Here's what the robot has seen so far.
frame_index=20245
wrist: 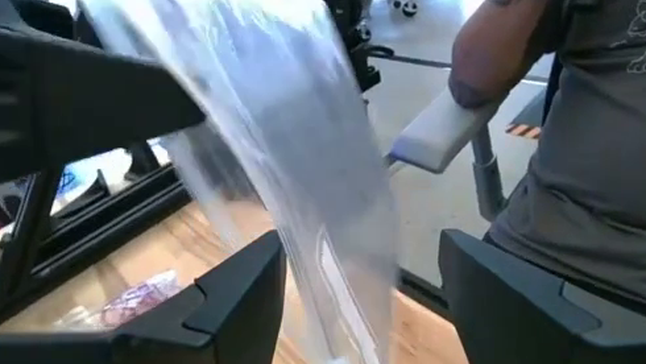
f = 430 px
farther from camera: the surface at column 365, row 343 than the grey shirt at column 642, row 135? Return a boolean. false
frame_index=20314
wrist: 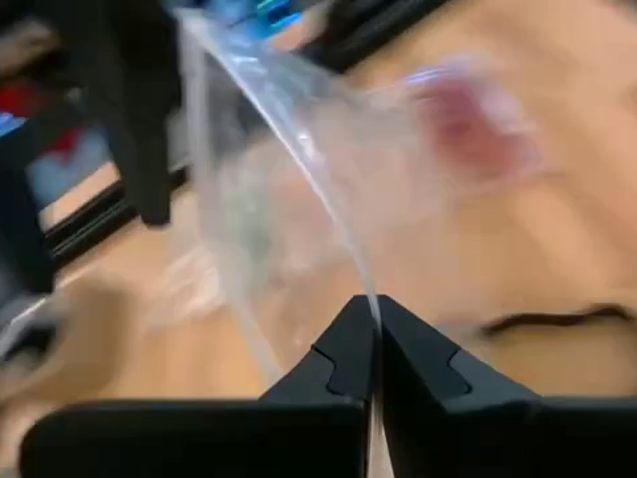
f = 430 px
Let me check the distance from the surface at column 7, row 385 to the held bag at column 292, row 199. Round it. Somewhere around 36cm.
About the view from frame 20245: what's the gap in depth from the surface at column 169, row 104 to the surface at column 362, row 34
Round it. My estimate is 48cm.
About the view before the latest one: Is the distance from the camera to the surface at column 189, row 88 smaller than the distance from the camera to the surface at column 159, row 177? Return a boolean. true
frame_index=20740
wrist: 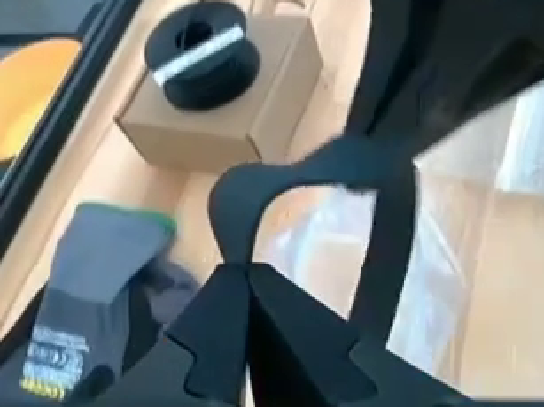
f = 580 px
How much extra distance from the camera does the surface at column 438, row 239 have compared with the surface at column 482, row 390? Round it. Roughly 4cm.
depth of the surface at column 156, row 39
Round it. The depth is 36cm.
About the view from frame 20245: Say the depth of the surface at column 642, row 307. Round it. I'd estimate 46cm.
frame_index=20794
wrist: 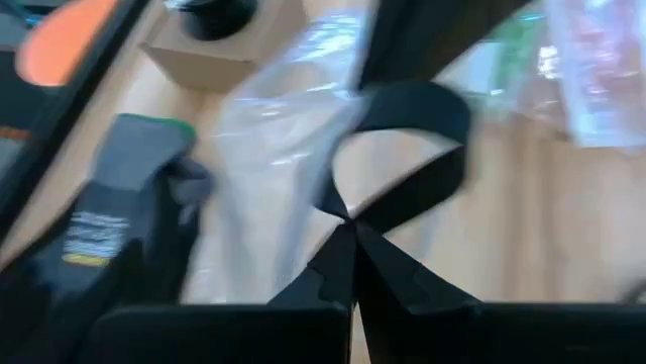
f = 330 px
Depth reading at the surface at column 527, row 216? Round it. It's about 22cm away.
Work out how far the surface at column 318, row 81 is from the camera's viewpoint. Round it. It's 29cm away.
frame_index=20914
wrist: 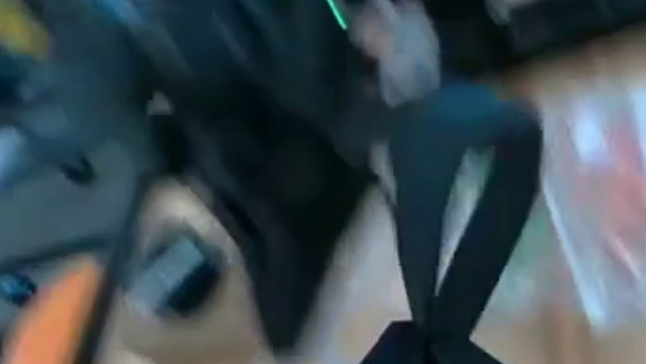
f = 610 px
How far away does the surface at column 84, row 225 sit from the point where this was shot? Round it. It's roughly 243cm from the lens.
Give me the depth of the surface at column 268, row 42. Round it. Looks like 21cm.
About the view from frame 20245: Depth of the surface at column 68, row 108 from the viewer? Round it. Roughly 10cm.
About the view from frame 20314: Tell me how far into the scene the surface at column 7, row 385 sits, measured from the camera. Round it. Roughly 42cm.
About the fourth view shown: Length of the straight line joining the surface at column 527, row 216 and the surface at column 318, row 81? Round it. Roughly 20cm.
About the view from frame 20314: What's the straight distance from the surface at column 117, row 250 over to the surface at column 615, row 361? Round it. approx 53cm
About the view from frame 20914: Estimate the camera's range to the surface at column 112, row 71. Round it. 19cm from the camera.
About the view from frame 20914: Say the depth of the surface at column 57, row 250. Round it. The camera is 243cm from the surface at column 57, row 250.
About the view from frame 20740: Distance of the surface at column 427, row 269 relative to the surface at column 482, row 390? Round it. Around 7cm, point to point.
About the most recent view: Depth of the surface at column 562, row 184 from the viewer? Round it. The surface at column 562, row 184 sits about 37cm away.
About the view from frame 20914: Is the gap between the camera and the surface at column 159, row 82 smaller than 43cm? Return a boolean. true
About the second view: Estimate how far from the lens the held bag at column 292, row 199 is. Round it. That's 28cm.
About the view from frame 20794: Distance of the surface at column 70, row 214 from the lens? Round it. Depth: 25cm.
